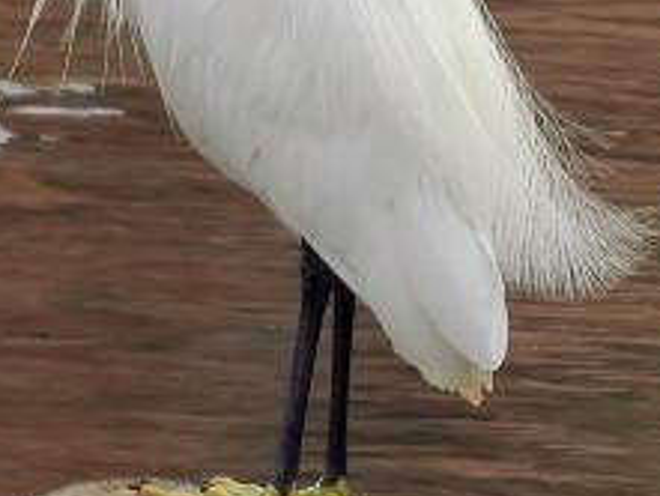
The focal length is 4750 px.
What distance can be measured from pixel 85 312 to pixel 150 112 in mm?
2760

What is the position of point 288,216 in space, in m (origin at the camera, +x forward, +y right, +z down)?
(8.42, -0.07, -0.06)

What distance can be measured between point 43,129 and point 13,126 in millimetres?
83

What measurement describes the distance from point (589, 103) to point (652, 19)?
1527 mm

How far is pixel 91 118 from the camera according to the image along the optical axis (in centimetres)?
1323

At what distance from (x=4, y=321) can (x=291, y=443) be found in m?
2.21

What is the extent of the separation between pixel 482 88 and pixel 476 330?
1.44 feet

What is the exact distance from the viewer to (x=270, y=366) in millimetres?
10258

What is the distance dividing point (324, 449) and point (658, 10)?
245 inches

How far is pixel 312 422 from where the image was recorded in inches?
386

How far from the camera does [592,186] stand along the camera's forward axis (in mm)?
12428

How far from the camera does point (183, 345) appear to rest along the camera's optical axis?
410 inches

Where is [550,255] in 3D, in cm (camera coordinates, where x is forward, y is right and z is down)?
(864, 40, 1)

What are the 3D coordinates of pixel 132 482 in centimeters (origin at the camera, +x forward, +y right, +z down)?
(866, -36, 43)

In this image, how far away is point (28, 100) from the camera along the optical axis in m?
13.4

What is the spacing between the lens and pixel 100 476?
30.3 feet

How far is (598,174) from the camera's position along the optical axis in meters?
12.7

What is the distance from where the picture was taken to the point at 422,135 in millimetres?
8228
